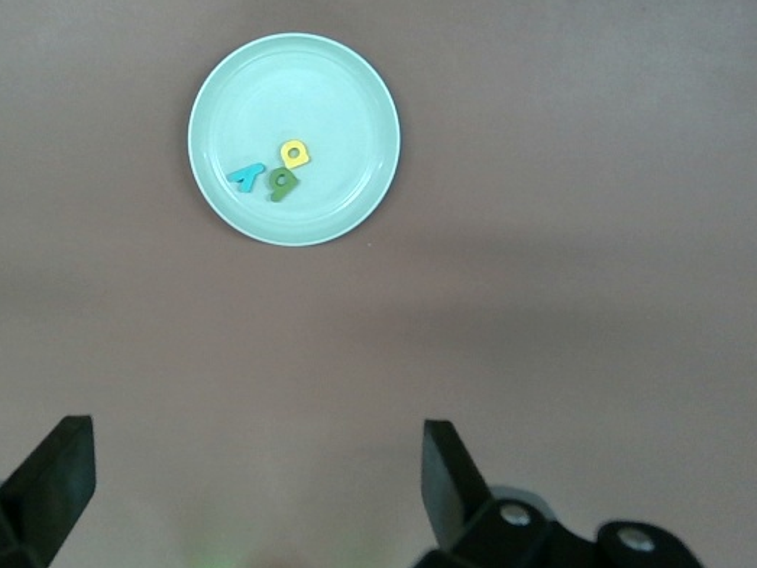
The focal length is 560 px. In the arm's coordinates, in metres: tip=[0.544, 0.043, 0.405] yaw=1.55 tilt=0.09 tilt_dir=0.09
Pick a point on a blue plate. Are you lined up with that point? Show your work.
Blue plate: pixel (288, 87)
Going straight down, the gripper lands at: (281, 206)
Error right in the picture ≈ 0.009 m
Error up in the picture ≈ 0.114 m
Picture right, in the arm's axes = (cos(yaw), sin(yaw)) = (cos(1.55), sin(1.55)) = (0.021, 1.000)
Picture up, in the arm's axes = (-sin(yaw), cos(yaw)) = (-1.000, 0.021)
Move = error right × picture right + error up × picture up = 0.009 × (0.021, 1.000) + 0.114 × (-1.000, 0.021) = (-0.114, 0.011) m
Goal = tip + move = (0.544, 0.043) + (-0.114, 0.011) = (0.430, 0.054) m
Distance to move = √((-0.114)² + 0.011²) = 0.115 m
Lined up (within 0.02 m)? 0.115 ≥ 0.02, so no
